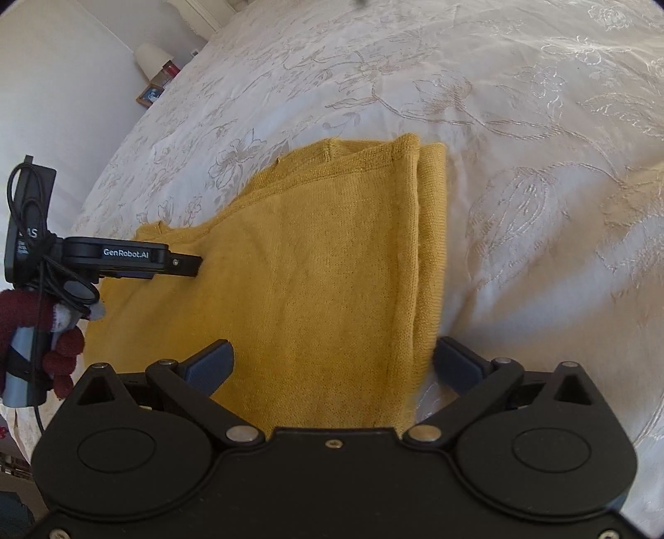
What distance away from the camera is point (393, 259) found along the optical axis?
0.133 meters

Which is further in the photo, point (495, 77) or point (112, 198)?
point (112, 198)

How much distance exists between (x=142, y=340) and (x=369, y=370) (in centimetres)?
19.7

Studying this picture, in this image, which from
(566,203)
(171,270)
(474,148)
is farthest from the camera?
(171,270)

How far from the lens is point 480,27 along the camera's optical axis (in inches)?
7.23

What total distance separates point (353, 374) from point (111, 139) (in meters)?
1.939

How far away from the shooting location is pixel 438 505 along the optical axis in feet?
0.122

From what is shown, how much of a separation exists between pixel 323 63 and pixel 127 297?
1.090ft

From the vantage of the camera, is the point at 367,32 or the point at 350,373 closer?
the point at 350,373

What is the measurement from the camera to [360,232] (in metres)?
0.148

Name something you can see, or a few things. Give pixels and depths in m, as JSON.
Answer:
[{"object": "bed", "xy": [518, 124], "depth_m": 0.128}]

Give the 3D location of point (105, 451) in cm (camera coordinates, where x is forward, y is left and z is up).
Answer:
(4.0, 4.6, -3.6)

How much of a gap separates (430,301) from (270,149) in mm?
189

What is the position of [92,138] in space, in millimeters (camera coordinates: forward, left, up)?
(1196, 1363, 743)

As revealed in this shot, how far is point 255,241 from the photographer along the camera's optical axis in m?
0.186

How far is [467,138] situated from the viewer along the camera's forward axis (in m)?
0.143

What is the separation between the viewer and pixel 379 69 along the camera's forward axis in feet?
0.715

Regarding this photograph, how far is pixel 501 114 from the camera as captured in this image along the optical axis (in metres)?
0.137
